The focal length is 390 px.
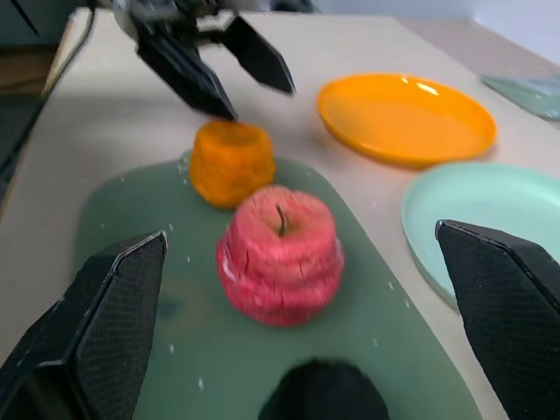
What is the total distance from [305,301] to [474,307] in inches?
5.22

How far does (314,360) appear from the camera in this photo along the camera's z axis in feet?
0.592

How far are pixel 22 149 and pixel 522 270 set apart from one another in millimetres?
399

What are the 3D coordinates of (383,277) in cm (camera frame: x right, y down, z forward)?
(7.2, 4.7, 27.6)

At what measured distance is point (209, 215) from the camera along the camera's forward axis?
30.1cm

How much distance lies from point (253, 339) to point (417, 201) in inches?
7.40

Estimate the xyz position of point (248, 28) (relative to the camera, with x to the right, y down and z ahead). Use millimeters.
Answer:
(-24, -137, 298)

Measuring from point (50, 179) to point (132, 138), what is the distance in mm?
85

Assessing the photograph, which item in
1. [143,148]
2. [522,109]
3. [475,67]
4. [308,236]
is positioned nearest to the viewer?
[308,236]

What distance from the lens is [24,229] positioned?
27.8 centimetres

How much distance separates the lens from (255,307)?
214 mm

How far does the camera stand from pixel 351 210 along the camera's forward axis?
0.329 meters

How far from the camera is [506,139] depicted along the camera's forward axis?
1.500ft

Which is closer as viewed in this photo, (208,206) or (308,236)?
(308,236)

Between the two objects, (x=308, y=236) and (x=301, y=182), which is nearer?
(x=308, y=236)

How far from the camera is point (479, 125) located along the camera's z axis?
0.448 m

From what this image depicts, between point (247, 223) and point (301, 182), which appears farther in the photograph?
point (301, 182)

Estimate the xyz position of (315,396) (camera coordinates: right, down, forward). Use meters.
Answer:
(0.014, 0.077, 0.161)

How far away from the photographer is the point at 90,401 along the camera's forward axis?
5.8 centimetres

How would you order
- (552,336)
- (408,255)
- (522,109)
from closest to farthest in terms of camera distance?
(552,336)
(408,255)
(522,109)

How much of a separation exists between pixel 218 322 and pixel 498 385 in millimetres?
182

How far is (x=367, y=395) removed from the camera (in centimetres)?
16.4

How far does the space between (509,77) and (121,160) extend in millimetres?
570
